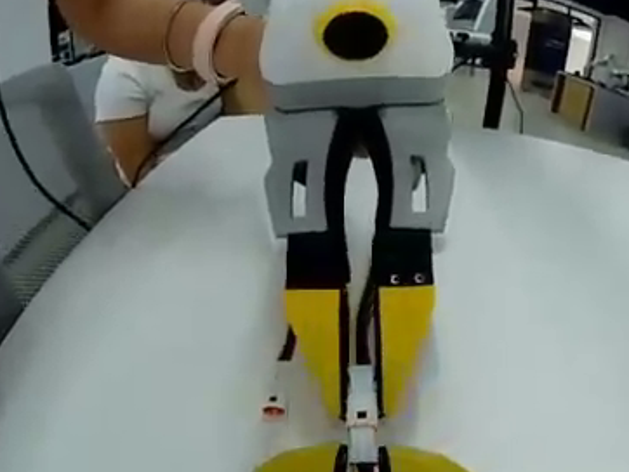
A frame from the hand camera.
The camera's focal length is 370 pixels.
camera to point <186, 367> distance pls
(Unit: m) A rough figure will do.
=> 0.17 m
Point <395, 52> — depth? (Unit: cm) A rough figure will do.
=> 12 cm
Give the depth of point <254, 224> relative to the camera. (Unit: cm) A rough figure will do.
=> 28 cm
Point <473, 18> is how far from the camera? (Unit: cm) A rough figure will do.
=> 46 cm
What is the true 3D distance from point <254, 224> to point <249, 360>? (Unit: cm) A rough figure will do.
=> 13 cm
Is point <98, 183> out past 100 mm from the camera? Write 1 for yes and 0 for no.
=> 1
